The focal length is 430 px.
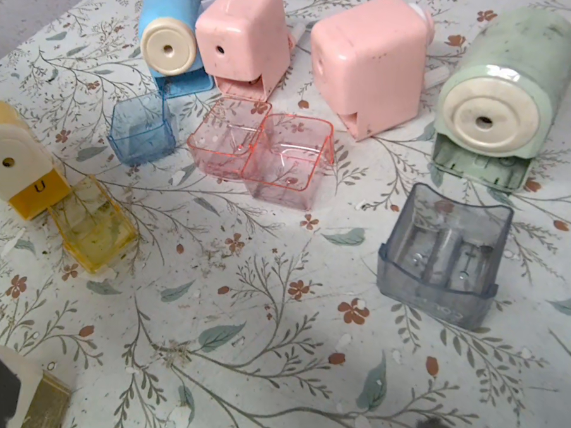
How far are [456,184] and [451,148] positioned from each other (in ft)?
0.08

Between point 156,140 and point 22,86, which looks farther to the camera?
point 22,86

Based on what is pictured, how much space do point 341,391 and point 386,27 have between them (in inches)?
8.43

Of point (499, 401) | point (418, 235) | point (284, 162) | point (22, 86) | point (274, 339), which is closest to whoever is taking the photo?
point (499, 401)

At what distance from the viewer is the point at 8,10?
56.8cm

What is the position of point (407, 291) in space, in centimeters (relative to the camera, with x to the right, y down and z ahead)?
(6.5, 4.0, 25.0)

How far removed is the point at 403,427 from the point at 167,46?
0.32 m

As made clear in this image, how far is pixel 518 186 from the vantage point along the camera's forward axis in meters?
0.30

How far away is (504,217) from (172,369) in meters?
0.22

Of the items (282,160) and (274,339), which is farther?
(282,160)

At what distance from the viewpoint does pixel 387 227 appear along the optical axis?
30.0cm

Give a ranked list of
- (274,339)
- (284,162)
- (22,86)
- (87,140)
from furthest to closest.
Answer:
(22,86) → (87,140) → (284,162) → (274,339)

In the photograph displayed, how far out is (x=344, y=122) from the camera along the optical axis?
344mm

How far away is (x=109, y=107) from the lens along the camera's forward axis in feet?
1.39

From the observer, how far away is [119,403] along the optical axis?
0.816ft

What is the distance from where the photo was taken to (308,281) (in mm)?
283

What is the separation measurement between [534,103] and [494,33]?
1.85 inches

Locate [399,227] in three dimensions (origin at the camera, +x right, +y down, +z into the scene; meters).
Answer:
(0.063, 0.007, 0.259)

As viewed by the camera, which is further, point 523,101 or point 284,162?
point 284,162

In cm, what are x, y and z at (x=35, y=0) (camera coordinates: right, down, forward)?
(-38.3, -30.6, 59.3)

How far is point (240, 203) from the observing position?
0.33m

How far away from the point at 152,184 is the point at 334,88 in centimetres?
16.5

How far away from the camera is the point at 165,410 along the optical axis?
244mm
